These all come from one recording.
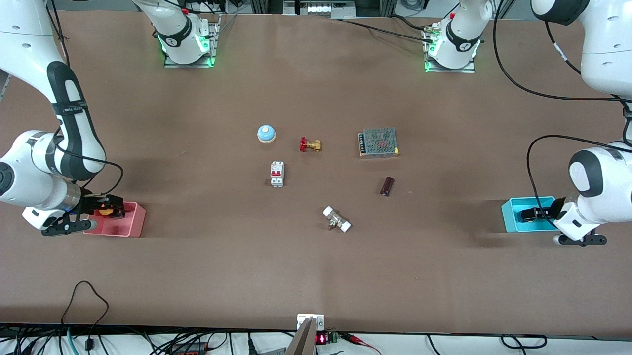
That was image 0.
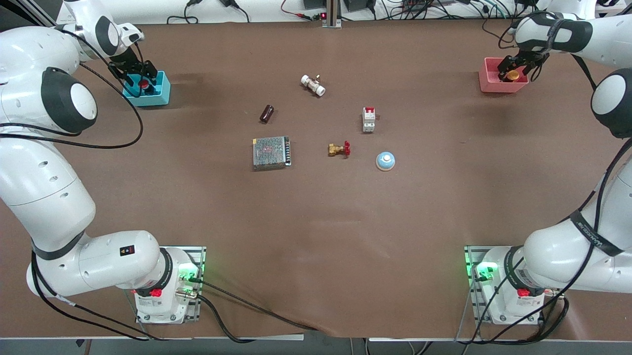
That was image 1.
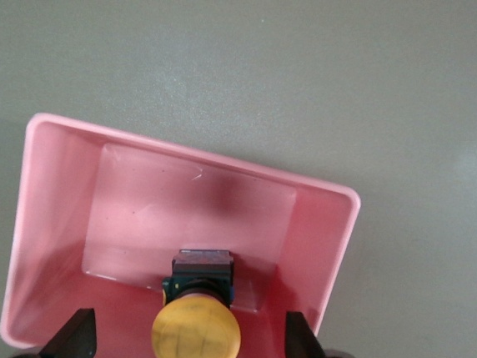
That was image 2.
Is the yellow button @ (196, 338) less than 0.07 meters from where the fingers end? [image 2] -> yes
